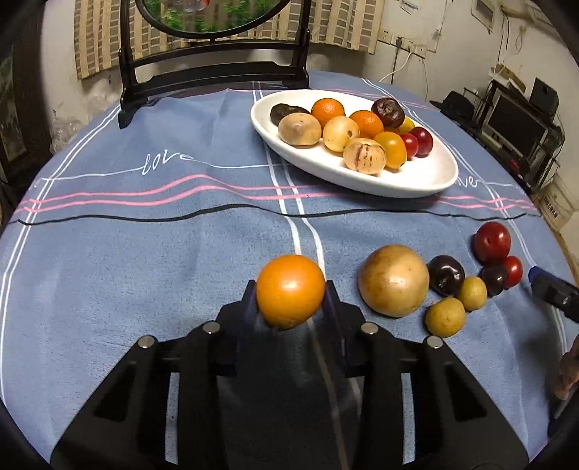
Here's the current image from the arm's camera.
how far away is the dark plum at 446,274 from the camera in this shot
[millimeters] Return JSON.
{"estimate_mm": 123}
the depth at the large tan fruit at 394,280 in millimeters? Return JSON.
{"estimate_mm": 108}
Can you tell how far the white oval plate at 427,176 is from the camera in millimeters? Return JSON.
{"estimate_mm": 218}
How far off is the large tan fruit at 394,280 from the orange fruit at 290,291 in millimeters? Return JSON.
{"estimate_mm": 57}
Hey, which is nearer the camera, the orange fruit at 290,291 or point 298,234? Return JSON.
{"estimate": "orange fruit at 290,291"}
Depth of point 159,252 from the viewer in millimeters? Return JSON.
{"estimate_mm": 132}
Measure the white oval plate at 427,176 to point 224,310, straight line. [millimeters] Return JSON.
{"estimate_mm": 247}
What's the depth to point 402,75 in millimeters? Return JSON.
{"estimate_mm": 896}
